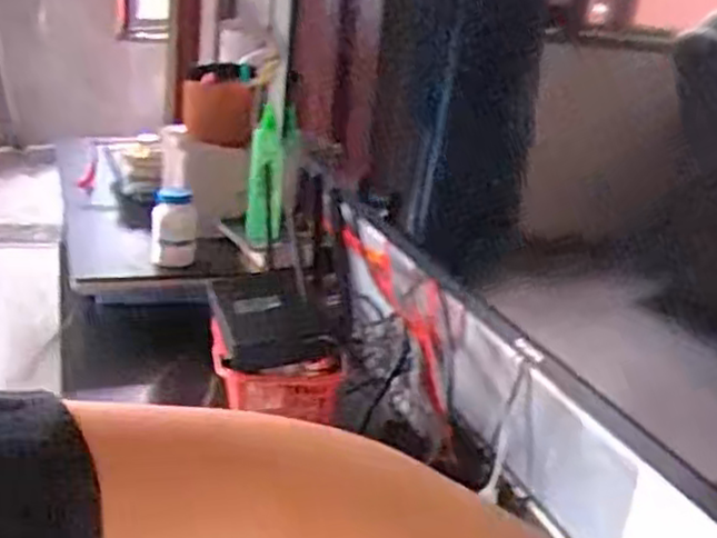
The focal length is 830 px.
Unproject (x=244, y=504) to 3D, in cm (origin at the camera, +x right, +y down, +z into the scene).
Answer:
(-3.6, 7.4, 25.7)

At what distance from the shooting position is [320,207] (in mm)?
1260

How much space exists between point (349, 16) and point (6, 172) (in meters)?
1.378

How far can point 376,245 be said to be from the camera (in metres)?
1.036

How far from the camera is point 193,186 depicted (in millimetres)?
1405

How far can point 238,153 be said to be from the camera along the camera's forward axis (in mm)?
1334

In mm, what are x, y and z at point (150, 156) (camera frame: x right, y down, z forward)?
(-362, -196, 1424)

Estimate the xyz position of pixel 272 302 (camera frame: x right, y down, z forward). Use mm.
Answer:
(-97, 39, 937)

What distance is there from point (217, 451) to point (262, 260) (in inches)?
37.47

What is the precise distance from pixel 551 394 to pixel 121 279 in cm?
63.6

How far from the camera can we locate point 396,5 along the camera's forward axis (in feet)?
5.618

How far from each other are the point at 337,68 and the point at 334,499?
172.6 cm

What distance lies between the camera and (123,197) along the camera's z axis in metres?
1.447

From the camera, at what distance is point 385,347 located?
98.6 cm

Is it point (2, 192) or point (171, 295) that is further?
point (2, 192)

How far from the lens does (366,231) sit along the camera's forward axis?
103.0 centimetres

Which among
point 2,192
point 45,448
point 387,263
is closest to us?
point 45,448

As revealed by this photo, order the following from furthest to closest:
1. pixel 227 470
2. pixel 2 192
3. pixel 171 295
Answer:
pixel 2 192
pixel 171 295
pixel 227 470

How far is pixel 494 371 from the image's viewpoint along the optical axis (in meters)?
0.840

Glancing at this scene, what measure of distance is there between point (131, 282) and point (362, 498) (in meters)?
0.931

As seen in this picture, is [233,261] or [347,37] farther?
[347,37]

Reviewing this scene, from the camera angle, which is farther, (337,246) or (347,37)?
(347,37)
